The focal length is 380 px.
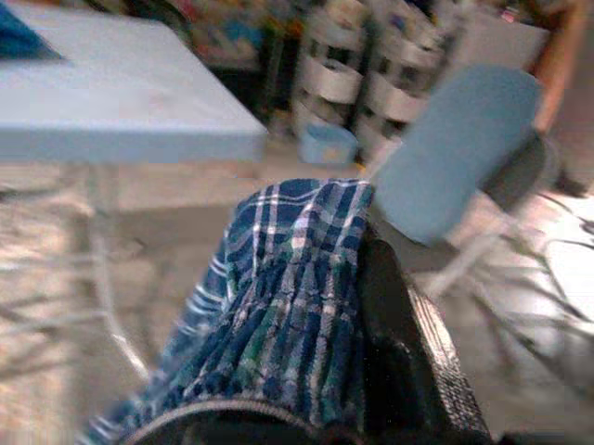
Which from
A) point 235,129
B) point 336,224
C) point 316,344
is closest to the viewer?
point 316,344

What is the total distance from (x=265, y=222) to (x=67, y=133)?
15.84 inches

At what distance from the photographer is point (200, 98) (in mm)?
577

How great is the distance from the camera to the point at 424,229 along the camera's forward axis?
2.985ft

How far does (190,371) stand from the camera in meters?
0.066

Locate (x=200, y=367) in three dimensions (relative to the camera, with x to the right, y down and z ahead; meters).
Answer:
(-0.017, 0.026, 0.065)

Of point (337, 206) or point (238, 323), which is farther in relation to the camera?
point (337, 206)

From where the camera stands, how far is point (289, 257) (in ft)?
0.259

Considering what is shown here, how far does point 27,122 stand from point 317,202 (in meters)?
0.432

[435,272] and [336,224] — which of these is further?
[435,272]

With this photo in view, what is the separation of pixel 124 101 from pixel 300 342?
1.747ft

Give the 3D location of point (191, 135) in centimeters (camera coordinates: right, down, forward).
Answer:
(-12.9, -10.2, 46.6)

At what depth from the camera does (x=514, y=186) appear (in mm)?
840

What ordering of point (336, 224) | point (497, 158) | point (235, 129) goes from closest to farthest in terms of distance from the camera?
1. point (336, 224)
2. point (235, 129)
3. point (497, 158)

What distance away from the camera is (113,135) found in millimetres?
428

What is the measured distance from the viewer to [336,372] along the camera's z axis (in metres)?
0.061

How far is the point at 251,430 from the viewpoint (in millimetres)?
60

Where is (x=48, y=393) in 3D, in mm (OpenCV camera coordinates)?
(-562, 400, 855)

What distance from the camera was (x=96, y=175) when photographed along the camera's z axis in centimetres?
84.0

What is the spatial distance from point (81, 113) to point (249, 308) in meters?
0.471

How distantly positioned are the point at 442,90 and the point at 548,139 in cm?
27.0

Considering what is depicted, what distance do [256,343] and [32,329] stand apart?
3.451ft
